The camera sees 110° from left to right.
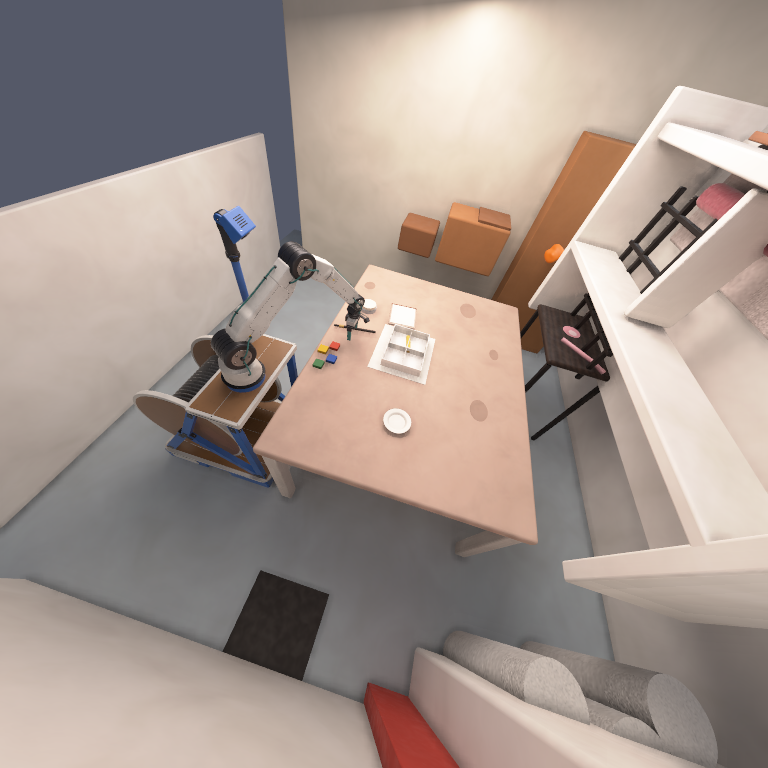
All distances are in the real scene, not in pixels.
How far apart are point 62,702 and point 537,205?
333.3 centimetres

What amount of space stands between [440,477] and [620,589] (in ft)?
2.203

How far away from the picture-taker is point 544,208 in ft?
6.916

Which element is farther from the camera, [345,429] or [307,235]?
[307,235]

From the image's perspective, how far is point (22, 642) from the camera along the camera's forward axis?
78.5cm

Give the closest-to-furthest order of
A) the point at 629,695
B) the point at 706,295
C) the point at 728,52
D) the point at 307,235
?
the point at 629,695 → the point at 706,295 → the point at 728,52 → the point at 307,235

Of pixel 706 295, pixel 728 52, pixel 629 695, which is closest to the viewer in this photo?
pixel 629 695

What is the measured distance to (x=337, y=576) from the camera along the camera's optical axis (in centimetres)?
151.8

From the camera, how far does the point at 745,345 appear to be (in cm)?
102.7

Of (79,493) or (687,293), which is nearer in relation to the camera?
(687,293)

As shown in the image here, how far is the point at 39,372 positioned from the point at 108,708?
5.133 feet

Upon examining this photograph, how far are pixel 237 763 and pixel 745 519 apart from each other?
1369 mm

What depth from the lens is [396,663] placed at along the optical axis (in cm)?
134.4

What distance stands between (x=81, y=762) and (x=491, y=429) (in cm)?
149.1

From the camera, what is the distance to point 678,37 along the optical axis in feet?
4.872

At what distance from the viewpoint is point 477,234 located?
2.128 meters

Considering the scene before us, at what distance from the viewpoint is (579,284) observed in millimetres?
1927

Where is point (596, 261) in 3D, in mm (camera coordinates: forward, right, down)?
(1584, 1249, -720)

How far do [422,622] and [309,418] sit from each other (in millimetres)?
1270

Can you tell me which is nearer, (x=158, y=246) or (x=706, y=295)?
(x=706, y=295)

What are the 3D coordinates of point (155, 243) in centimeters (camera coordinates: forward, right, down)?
(174.1, -147.7, -90.8)

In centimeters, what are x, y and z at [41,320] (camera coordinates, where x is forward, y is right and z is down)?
(132.3, -168.2, -31.2)

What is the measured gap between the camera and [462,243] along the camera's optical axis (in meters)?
2.205
